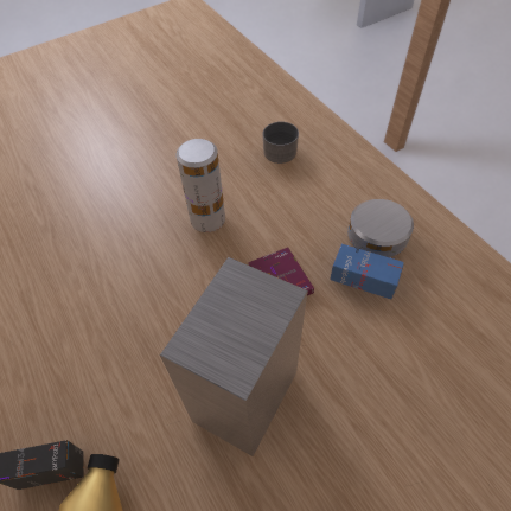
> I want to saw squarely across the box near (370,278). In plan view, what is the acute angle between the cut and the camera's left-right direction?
65 deg
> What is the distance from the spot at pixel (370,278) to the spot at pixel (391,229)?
8.6 centimetres
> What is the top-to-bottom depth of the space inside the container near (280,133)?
3.4 centimetres
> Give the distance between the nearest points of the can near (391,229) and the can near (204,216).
18.0 centimetres
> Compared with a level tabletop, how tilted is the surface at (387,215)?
0 deg
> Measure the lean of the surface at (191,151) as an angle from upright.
90 deg
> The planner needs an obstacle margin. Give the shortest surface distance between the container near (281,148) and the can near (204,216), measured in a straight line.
13.0 centimetres
